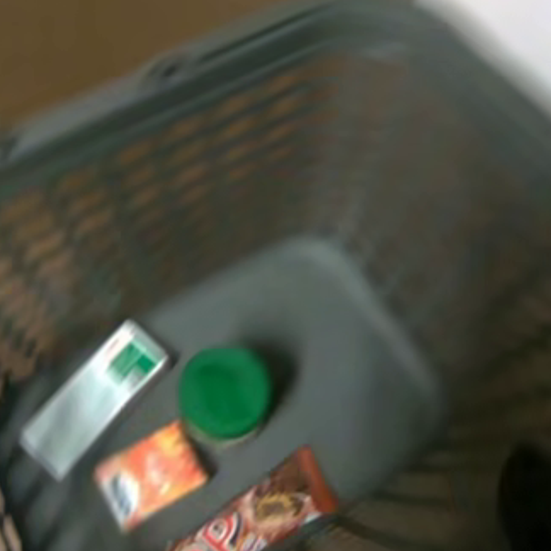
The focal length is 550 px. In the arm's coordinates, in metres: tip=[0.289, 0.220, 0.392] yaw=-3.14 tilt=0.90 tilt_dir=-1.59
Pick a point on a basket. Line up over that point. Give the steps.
Basket: pixel (310, 198)
Going straight down, the gripper lands at: (217, 519)
Error right in the image ~ 0.075 m
Error up in the image ~ 0.256 m
Image right, in the arm's axes = (cos(yaw), sin(yaw)) = (cos(-3.14), sin(-3.14)) = (-1.000, -0.002)
Image up, in the arm's axes = (-sin(yaw), cos(yaw)) = (0.002, -1.000)
Move = error right * image right + error up * image up = 0.075 * (-1.000, -0.002) + 0.256 * (0.002, -1.000) = (-0.074, -0.256) m
Goal = tip + move = (0.289, 0.220) + (-0.074, -0.256) = (0.215, -0.036) m
Length of the move = sqrt((-0.074)**2 + (-0.256)**2) = 0.266 m
Already lined up (within 0.02 m)? 0.266 >= 0.02, so no
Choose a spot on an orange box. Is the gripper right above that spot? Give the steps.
Orange box: pixel (152, 475)
Going straight down, the gripper lands at: (217, 519)
Error right in the image ~ -0.052 m
Error up in the image ~ 0.032 m
Image right, in the arm's axes = (cos(yaw), sin(yaw)) = (cos(-3.14), sin(-3.14)) = (-1.000, -0.002)
Image up, in the arm's axes = (-sin(yaw), cos(yaw)) = (0.002, -1.000)
Move = error right * image right + error up * image up = -0.052 * (-1.000, -0.002) + 0.032 * (0.002, -1.000) = (0.052, -0.032) m
Goal = tip + move = (0.289, 0.220) + (0.052, -0.032) = (0.341, 0.188) m
Length of the move = sqrt(0.052**2 + (-0.032)**2) = 0.061 m
Lined up (within 0.02 m)? 0.061 >= 0.02, so no
